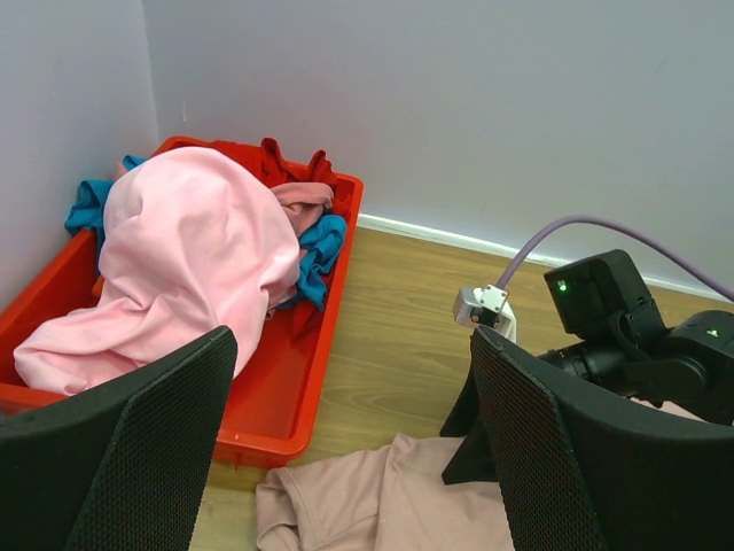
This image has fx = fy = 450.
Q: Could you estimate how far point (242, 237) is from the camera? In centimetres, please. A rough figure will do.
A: 46
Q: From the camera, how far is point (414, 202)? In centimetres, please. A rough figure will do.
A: 73
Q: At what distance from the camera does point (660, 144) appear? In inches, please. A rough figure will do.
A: 25
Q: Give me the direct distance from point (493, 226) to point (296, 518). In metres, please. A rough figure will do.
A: 0.54
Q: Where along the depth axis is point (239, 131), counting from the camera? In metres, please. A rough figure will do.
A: 0.67
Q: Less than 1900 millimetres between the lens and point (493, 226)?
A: Yes.
